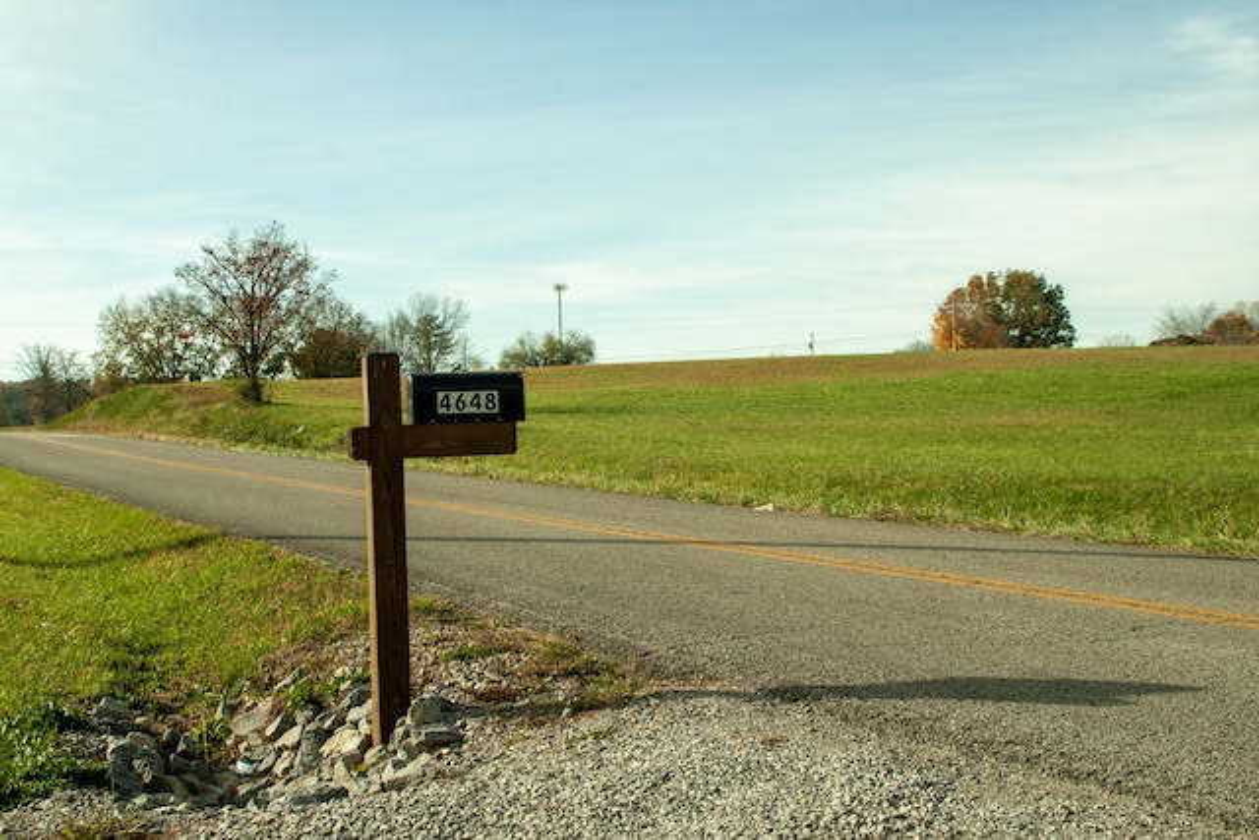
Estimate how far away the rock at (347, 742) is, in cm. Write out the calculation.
Edges: (320, 749), (369, 746)
Actual span ≈ 26.1 cm
Apparent span = √((369 − 320)² + (749 − 746)²) = 49 px
Focal length ≈ 1140 px
Distance from the camera = focal length × actual span ÷ apparent span = 1140 × 26.1 ÷ 49 = 607.2 cm
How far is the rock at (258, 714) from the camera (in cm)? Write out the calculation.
Edges: (231, 733), (280, 705)
Actual span ≈ 35.4 cm
Apparent span = √((280 − 231)² + (733 − 705)²) = 56 px
Distance from the camera = focal length × actual span ÷ apparent span = 1140 × 35.4 ÷ 56 = 720.6 cm
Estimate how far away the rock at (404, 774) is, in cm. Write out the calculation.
Edges: (380, 776), (426, 773)
Actual span ≈ 20.5 cm
Apparent span = √((426 − 380)² + (776 − 773)²) = 46 px
Distance from the camera = focal length × actual span ÷ apparent span = 1140 × 20.5 ÷ 46 = 508.0 cm
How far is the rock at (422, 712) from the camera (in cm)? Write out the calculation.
Edges: (407, 712), (444, 712)
Actual span ≈ 18.6 cm
Apparent span = 444 − 407 = 37 px
Distance from the camera = focal length × actual span ÷ apparent span = 1140 × 18.6 ÷ 37 = 573.1 cm
